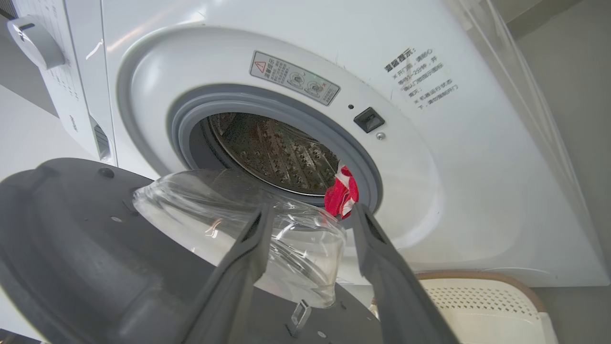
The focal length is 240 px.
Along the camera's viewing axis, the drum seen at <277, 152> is 75 centimeters out.
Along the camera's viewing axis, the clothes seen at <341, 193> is 45 centimeters out.
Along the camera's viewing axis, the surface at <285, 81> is 22 centimeters out.
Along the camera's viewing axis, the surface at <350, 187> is 41 centimeters out.
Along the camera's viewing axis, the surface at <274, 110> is 25 centimeters out.
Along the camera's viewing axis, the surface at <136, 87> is 28 centimeters out.
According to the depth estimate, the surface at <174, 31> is 19 centimeters from the camera.
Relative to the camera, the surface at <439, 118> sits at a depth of 18 centimeters.
